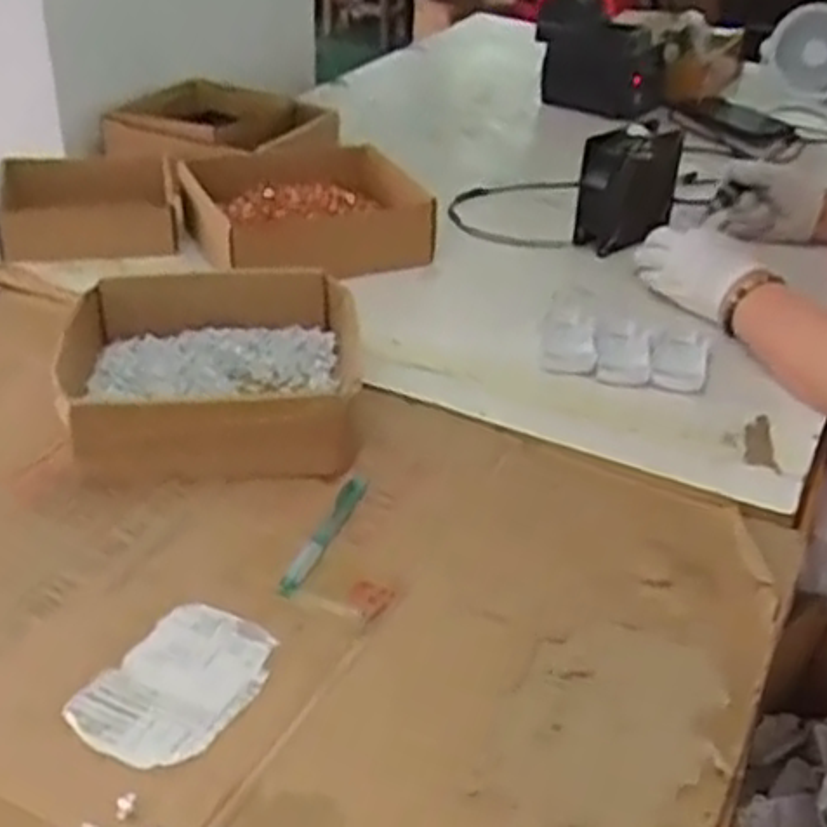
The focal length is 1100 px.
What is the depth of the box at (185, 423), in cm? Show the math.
Opposite edges: (53, 374), (360, 374)
Physical size parallel to the image plane ≈ 24.1 cm
Size in pixels = 360 - 53 = 307 px
Distance from the camera = focal length × physical size / size in pixels = 1100 × 24.1 / 307 = 86.4 cm
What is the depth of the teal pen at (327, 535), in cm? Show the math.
Opposite edges: (362, 477), (283, 595)
Physical size parallel to the image plane ≈ 9.7 cm
Size in pixels = √((362 - 283)² + (595 - 477)²) = 142 px
Distance from the camera = focal length × physical size / size in pixels = 1100 × 9.7 / 142 = 75.1 cm
